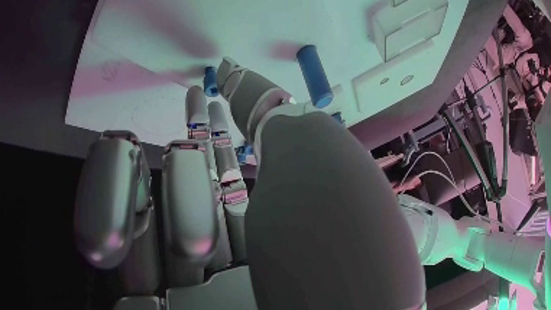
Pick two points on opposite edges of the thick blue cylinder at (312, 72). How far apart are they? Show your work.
Physical span ≈ 4.0 cm
Opposite edges: (303, 48), (325, 105)
Span in pixels = √((325 − 303)² + (105 − 48)²) = 61 px
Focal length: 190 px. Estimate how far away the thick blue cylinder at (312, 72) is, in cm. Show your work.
Distance from the camera = focal length × physical span ÷ span in pixels = 190 × 4.0 ÷ 61 = 12.5 cm
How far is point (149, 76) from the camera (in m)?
0.13
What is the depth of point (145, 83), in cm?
13.7
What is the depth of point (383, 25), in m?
0.13
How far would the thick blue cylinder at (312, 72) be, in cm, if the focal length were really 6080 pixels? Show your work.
Distance from the camera = focal length × physical span ÷ span in pixels = 6080 × 4.0 ÷ 61 = 398.7 cm
